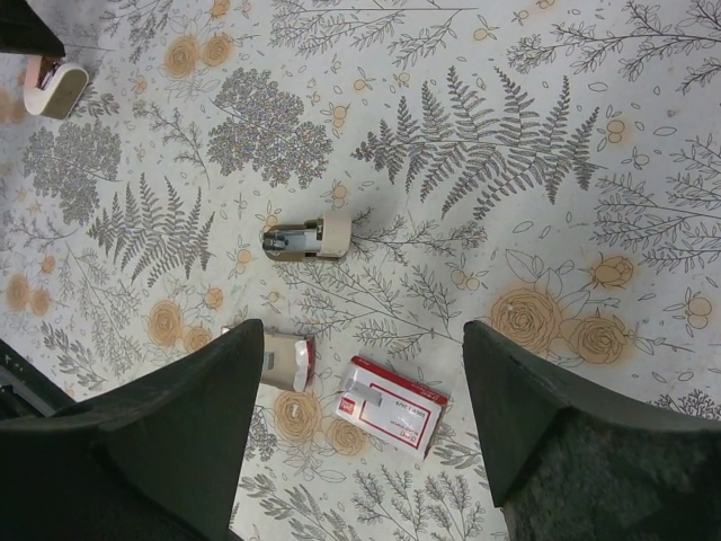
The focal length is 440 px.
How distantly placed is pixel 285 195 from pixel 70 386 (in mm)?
290

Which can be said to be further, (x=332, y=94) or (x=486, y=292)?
(x=332, y=94)

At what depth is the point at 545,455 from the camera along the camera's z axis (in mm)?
81

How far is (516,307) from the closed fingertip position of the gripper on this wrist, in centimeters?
14.9

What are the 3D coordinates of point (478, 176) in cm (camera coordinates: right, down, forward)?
(7.2, -6.3, 28.1)

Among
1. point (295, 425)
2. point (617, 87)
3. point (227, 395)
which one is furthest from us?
point (295, 425)

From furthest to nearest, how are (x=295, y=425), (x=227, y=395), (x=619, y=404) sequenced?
(x=295, y=425) > (x=227, y=395) > (x=619, y=404)

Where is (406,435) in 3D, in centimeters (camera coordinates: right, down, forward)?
(2.6, 9.9, 27.4)

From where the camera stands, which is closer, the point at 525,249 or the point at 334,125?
the point at 525,249

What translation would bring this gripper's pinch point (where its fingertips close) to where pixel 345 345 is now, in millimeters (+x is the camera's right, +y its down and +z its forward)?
(-13, 30, 159)

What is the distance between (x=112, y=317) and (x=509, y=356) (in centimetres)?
40.0

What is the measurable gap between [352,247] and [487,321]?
0.105 meters

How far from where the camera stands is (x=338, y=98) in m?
0.325

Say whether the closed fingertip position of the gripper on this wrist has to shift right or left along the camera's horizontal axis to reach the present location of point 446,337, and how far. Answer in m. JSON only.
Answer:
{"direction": "right", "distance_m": 0.053}

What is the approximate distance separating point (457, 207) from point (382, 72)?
115 mm

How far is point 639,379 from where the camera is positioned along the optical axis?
238 millimetres

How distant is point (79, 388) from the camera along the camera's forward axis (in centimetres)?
41.3

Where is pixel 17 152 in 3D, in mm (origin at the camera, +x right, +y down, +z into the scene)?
(-382, -135, 479)

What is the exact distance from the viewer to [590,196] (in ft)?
0.834

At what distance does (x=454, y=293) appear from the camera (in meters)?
0.281

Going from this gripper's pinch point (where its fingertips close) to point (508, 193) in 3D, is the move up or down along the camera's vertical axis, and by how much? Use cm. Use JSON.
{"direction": "up", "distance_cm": 7.0}

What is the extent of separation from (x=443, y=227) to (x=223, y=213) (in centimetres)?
18.2

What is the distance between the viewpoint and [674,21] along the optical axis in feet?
0.801

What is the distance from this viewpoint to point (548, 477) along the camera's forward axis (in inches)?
3.16

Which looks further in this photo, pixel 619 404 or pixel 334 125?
pixel 334 125

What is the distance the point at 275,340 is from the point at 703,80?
1.013 feet

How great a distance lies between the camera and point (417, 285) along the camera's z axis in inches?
11.46
